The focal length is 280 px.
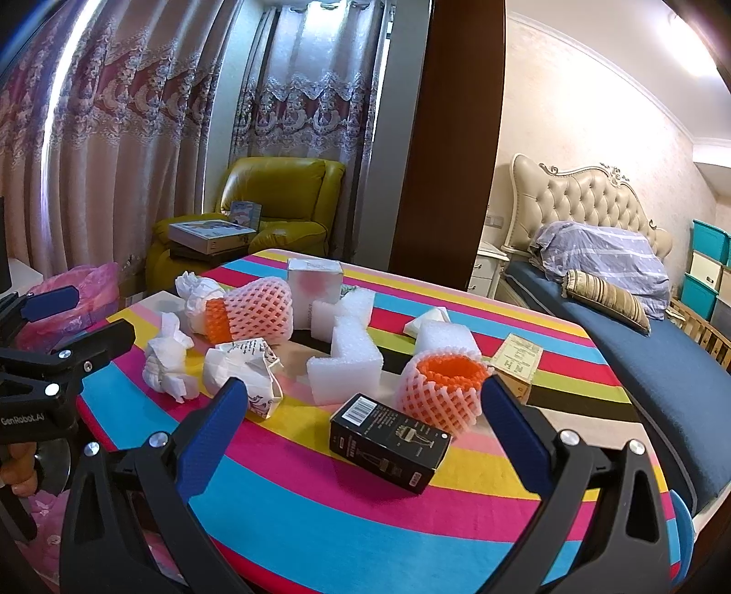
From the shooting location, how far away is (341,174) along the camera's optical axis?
1.67 m

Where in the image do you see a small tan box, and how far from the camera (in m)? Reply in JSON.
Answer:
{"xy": [518, 361], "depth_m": 0.270}

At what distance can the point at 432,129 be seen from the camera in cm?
71.5

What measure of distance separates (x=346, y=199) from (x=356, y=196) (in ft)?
0.23

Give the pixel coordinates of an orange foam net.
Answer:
[440,384]

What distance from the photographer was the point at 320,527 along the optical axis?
0.471ft

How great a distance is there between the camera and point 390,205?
1621 mm

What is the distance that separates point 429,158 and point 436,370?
0.73m

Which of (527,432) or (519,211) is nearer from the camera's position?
(527,432)

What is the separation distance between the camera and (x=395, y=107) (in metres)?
1.38

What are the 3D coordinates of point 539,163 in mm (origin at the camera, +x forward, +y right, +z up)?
(1620, 1295, 1020)

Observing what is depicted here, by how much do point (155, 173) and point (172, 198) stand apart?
0.714 ft

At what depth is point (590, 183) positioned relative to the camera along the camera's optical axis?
1517 mm

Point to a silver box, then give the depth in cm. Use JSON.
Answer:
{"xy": [315, 286], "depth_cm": 33.7}

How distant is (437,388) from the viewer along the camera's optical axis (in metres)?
0.20

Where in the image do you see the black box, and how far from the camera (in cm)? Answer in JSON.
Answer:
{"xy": [388, 443], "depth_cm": 17.9}

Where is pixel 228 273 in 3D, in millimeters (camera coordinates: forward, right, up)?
(526, -277, 57)

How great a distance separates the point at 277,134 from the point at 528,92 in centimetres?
195.8

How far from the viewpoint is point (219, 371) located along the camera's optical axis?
0.21 m

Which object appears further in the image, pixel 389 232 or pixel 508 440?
pixel 389 232

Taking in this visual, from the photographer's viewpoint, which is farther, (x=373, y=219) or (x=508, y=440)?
(x=373, y=219)
